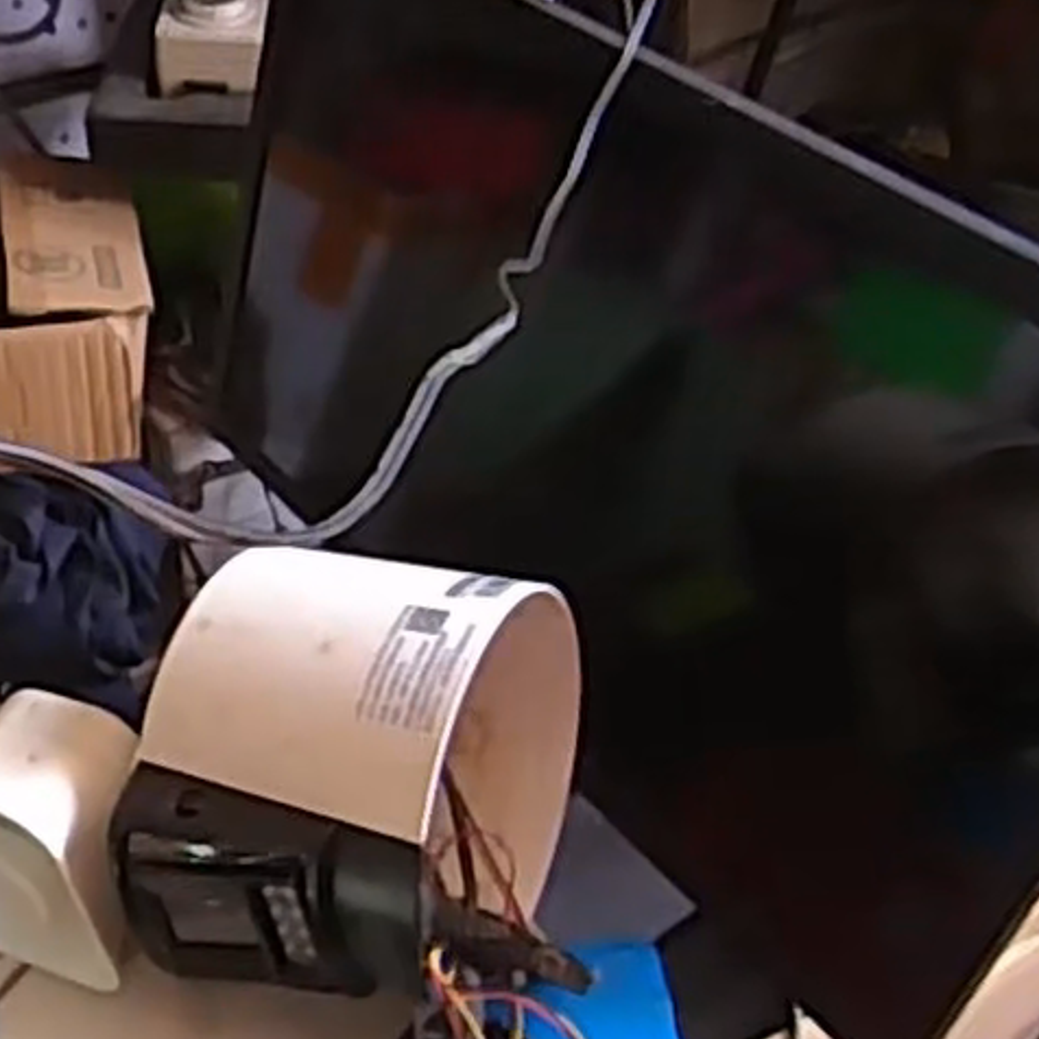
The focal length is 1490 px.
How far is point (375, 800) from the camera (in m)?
0.44
